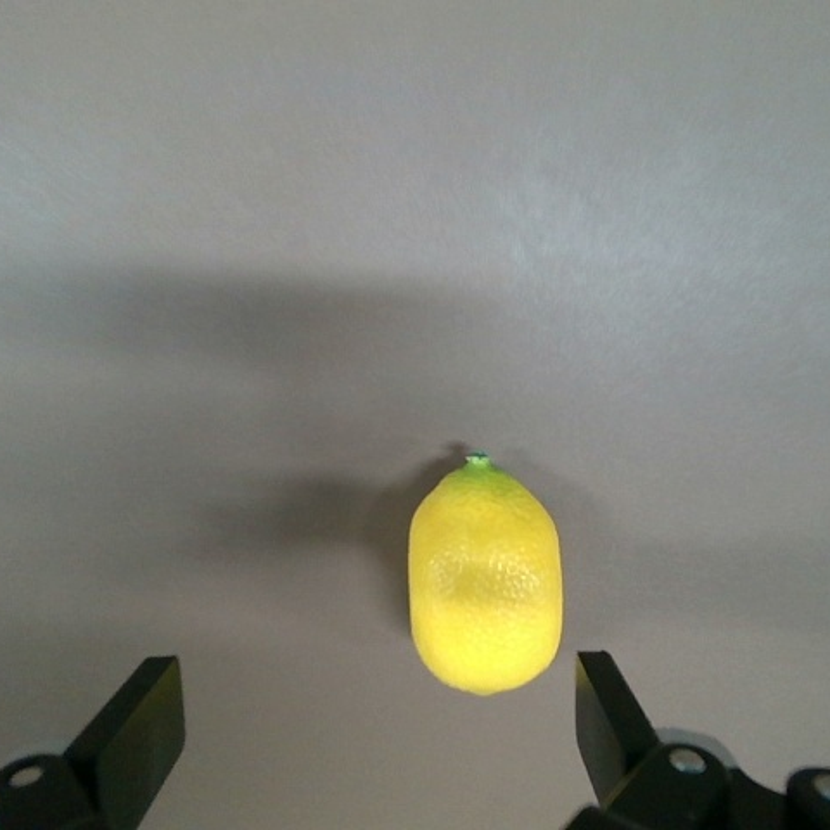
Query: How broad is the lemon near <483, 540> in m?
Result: around 0.054 m
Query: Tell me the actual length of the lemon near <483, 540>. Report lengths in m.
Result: around 0.089 m
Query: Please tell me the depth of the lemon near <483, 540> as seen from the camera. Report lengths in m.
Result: around 0.231 m
